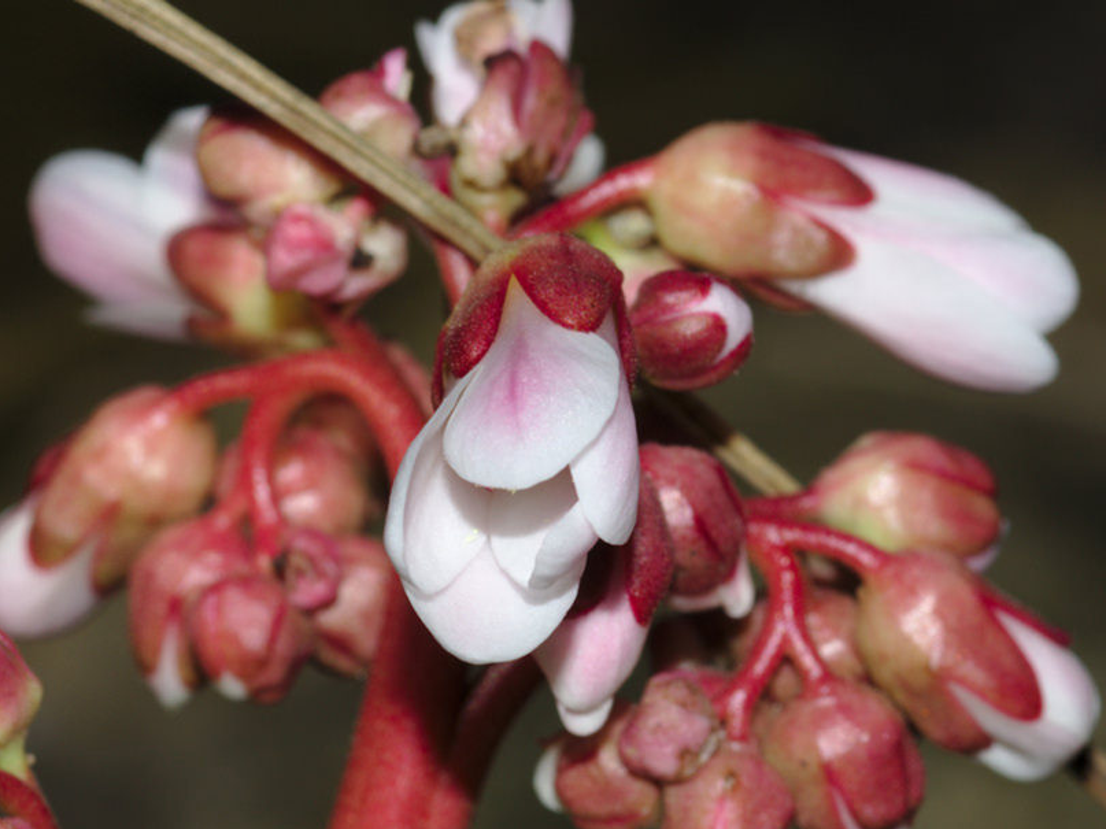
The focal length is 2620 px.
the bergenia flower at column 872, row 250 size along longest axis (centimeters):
2.1
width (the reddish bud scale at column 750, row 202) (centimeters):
0.7
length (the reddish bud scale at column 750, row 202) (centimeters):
1.0
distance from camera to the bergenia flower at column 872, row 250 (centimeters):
12.7
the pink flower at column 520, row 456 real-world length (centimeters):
1.7
